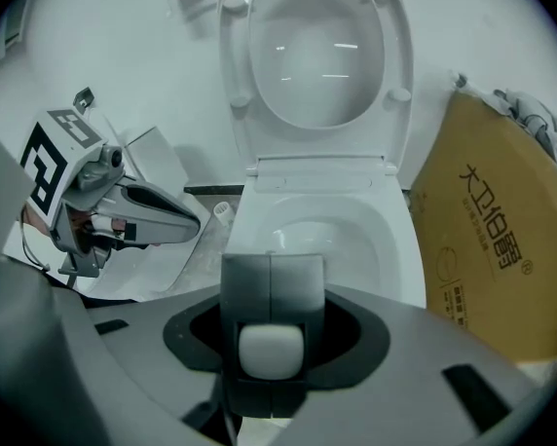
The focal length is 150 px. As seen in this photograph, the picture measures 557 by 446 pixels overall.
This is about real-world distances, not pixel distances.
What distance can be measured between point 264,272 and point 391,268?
0.261m

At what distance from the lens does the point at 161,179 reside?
0.505 m

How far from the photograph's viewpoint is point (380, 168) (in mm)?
283

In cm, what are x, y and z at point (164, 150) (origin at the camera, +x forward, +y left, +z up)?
(49.6, 50.1, 30.9)

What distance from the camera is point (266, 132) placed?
0.285m

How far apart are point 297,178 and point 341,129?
142mm

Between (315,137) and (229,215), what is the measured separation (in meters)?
0.685

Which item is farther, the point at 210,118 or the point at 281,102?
the point at 210,118

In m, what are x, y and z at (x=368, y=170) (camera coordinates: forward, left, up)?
(0.289, -0.204, 0.114)

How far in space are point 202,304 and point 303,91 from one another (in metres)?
0.373

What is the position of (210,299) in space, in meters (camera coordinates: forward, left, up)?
(0.074, 0.038, -0.044)

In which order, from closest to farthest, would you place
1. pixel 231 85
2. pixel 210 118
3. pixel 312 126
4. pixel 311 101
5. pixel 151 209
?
pixel 151 209 < pixel 231 85 < pixel 311 101 < pixel 312 126 < pixel 210 118

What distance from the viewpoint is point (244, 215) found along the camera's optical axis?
1.029 ft

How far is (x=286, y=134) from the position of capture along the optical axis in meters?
0.281

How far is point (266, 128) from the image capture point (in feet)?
0.904

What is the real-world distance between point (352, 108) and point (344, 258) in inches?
15.25

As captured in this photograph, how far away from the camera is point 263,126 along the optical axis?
273 mm

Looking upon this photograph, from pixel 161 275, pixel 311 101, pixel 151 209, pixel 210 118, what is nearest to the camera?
pixel 151 209

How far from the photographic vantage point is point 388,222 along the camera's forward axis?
0.246m

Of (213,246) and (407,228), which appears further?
(213,246)

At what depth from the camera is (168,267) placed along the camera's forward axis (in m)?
0.664

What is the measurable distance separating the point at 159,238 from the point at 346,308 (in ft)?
0.532
